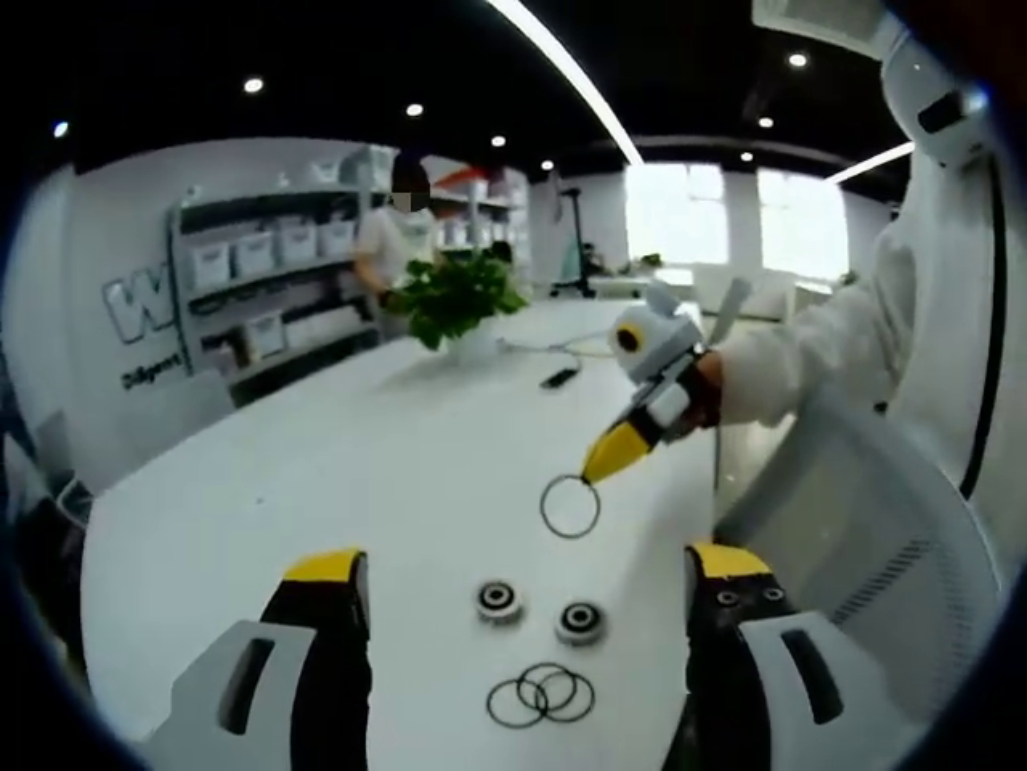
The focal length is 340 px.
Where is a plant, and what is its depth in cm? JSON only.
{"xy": [446, 297], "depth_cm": 79.8}
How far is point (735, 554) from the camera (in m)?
0.093
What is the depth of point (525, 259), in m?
4.629
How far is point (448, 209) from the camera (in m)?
3.333
